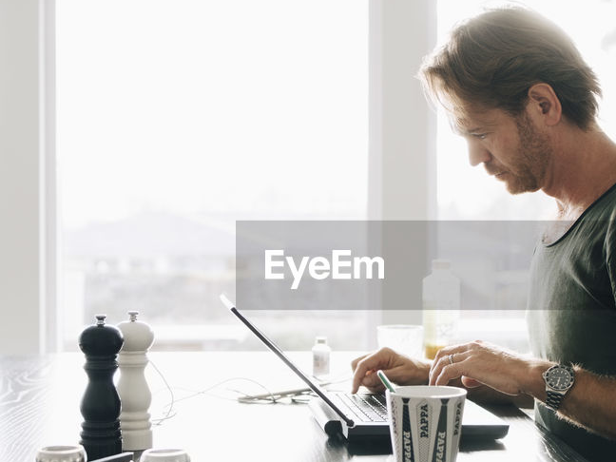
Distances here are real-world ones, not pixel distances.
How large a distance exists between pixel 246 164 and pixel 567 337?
83.8 inches

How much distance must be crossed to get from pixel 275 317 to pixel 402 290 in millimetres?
501

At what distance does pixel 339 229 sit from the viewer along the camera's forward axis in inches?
136

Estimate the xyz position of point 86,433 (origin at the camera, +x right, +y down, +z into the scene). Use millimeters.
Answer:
(-289, 268, 1262)

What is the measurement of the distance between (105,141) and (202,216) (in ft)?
1.45

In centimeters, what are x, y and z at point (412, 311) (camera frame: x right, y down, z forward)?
(38, 29, 335)

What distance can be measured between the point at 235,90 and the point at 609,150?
2.09 m

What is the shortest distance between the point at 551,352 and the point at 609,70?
2.10 metres

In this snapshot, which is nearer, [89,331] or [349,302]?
[89,331]

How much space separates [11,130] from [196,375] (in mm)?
1708

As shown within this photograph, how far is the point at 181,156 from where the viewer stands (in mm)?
3485

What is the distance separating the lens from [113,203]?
350 cm

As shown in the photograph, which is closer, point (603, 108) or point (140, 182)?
point (603, 108)

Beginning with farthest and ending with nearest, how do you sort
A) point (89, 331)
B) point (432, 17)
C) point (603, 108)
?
point (432, 17) → point (603, 108) → point (89, 331)

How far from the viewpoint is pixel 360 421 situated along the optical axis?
1.34 metres

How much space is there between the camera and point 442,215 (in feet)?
11.2

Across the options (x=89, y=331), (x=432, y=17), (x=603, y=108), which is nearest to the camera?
(x=89, y=331)

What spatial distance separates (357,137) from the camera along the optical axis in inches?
136

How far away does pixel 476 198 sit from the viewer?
3.41 meters

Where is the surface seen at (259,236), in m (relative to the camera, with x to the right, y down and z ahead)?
(-0.18, 0.02, 3.48)

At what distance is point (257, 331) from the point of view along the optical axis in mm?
1464

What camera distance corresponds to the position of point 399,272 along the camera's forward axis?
3354mm

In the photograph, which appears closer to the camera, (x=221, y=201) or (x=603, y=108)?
(x=603, y=108)
